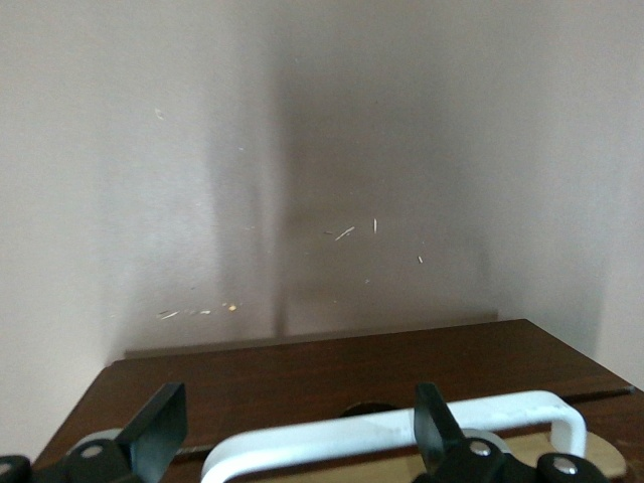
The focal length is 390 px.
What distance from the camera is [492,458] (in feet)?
0.33

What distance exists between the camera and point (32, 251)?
0.26 metres

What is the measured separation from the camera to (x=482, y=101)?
291 millimetres

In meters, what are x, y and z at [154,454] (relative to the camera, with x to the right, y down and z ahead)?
(-0.055, 0.067, 0.125)

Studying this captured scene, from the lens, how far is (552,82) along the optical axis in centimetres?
29.8

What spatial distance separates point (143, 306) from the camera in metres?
0.28

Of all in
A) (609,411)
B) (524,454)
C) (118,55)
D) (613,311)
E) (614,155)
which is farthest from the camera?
(613,311)

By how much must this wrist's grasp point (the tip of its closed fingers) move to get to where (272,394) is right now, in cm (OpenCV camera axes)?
(-2.2, 2.8, 7.0)

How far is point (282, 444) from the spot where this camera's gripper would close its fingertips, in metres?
0.02

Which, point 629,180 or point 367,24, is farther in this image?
point 629,180

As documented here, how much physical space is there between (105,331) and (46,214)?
0.292 ft

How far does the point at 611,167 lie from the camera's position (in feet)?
1.06

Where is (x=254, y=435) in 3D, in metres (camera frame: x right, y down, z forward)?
(-0.031, 0.084, 0.172)

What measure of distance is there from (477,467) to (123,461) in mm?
92

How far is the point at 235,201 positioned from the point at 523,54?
0.786 ft

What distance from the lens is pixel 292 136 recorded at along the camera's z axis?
0.27 metres

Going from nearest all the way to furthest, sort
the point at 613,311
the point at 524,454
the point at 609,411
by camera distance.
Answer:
the point at 524,454
the point at 609,411
the point at 613,311

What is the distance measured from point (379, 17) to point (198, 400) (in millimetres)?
274

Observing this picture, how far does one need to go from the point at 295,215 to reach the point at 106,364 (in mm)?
176

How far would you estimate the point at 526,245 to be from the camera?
0.33m

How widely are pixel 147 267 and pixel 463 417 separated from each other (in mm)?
221

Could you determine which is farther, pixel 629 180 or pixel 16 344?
pixel 629 180

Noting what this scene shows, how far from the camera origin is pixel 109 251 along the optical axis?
0.27 meters

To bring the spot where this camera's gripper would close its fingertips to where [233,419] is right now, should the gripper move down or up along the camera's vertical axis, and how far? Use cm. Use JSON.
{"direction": "down", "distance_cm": 3.3}

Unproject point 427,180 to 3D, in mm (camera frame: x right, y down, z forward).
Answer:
(78, -50, 297)

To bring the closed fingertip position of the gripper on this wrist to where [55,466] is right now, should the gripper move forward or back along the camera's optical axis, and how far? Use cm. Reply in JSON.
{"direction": "back", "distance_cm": 5.8}

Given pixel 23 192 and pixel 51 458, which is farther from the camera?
pixel 23 192
